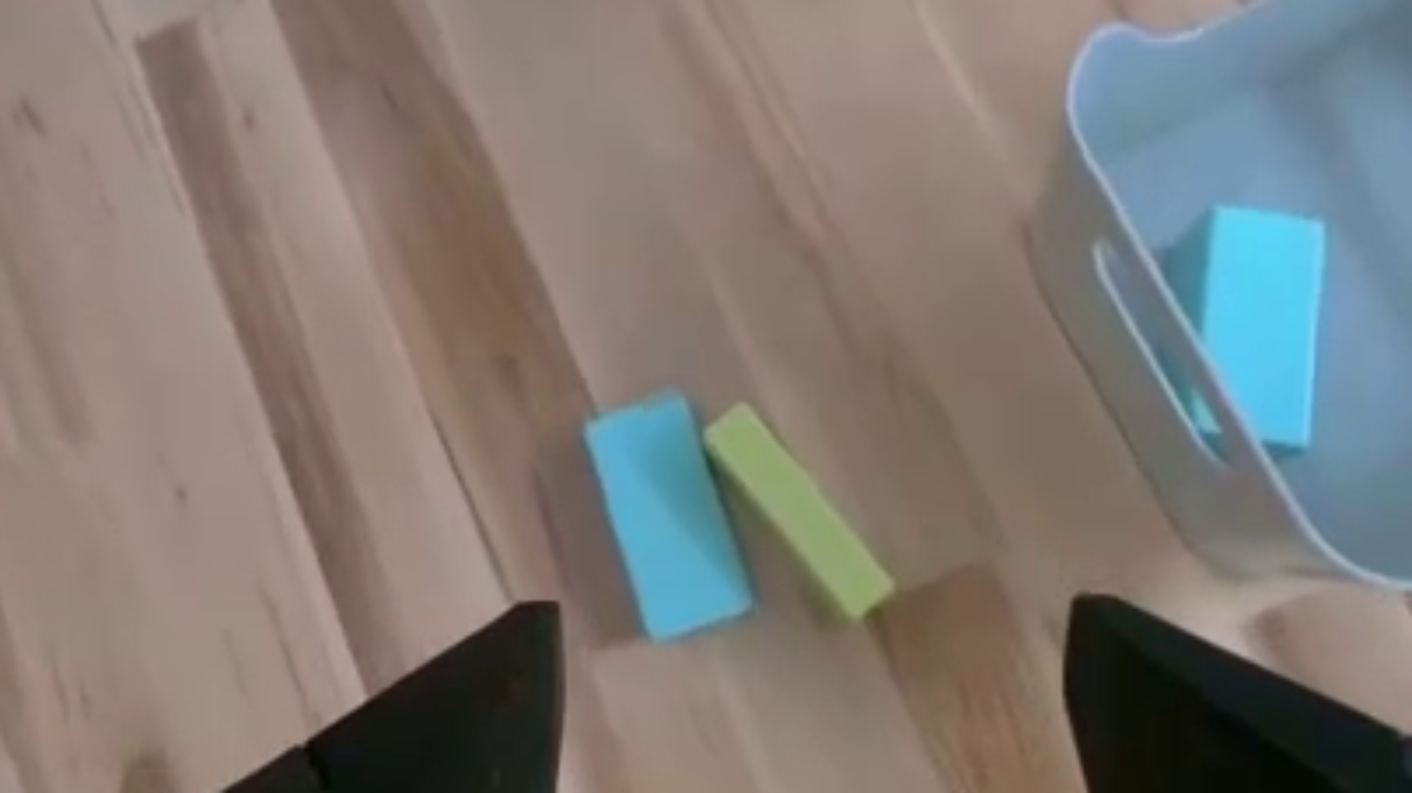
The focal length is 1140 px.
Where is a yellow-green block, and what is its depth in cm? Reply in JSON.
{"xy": [749, 452], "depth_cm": 28.8}
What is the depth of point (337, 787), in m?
0.069
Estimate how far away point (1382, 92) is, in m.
0.329
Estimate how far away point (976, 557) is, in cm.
30.9
